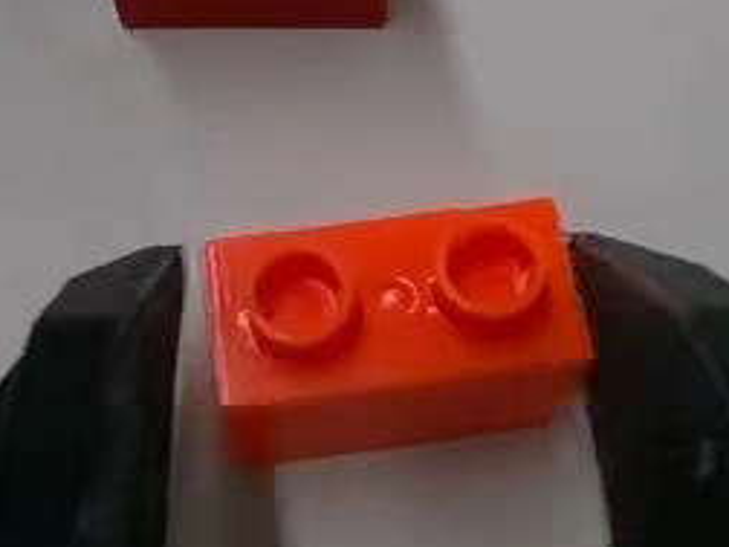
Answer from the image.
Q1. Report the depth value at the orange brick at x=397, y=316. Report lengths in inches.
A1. 3.8 in or so.

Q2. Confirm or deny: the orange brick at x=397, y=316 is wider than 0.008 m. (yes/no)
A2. Yes.

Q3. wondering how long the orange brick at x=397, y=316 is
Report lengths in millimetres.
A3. I'd say 31 mm.

